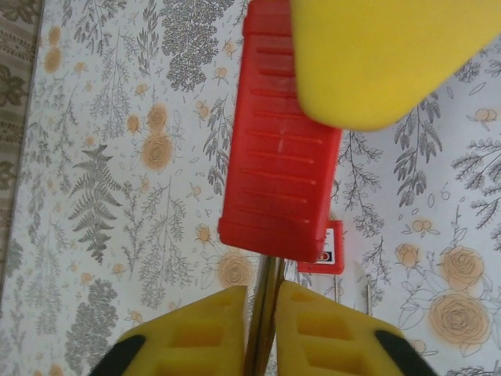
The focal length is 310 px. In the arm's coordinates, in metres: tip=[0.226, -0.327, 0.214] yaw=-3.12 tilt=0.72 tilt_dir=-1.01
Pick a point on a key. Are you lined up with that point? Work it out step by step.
Key: at (264, 306)
Spot straight below the gripper: (349, 256)
Gap right in the image ≈ 0.007 m, ignoring height (the point only appears left of the landing spot because of the viewpoint)
Gap up in the image ≈ 0.001 m
Image right, in the arm's axes = (cos(yaw), sin(yaw)) = (cos(-3.12), sin(-3.12)) = (-1.000, -0.022)
Image up, in the arm's axes = (-sin(yaw), cos(yaw)) = (0.022, -1.000)
Move = gap right · image right + gap up · image up = 0.007 · (-1.000, -0.022) + 0.001 · (0.022, -1.000) = (-0.007, -0.001) m
New position = tip + move = (0.226, -0.327) + (-0.007, -0.001) = (0.219, -0.328) m
Length of the move = √((-0.007)² + (-0.001)²) = 0.007 m
Lined up (within 0.02 m)? 0.007 < 0.02, so yes
